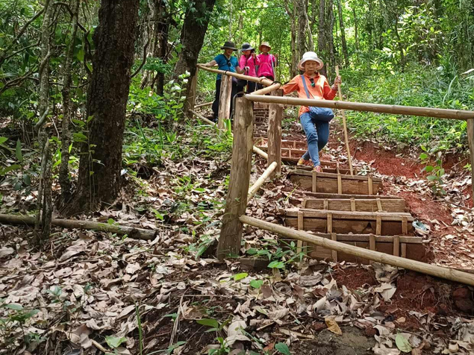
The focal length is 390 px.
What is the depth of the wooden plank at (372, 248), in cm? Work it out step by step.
Endpoints: (372, 234), (372, 263)
Actual size: about 22.7 cm
Size in pixels = 263 - 234 = 29 px
Distance from the camera = focal length * actual size / size in pixels = 390 * 22.7 / 29 = 305.3 cm
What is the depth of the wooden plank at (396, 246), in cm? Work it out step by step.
Endpoints: (395, 235), (396, 256)
Actual size: about 16.0 cm
Size in pixels = sqrt((396 - 395)^2 + (256 - 235)^2) = 21 px
Distance from the camera = focal length * actual size / size in pixels = 390 * 16.0 / 21 = 297.1 cm
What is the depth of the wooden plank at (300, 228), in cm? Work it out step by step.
Endpoints: (300, 211), (299, 252)
Actual size: about 35.5 cm
Size in pixels = sqrt((300 - 299)^2 + (252 - 211)^2) = 41 px
Distance from the camera = focal length * actual size / size in pixels = 390 * 35.5 / 41 = 337.7 cm
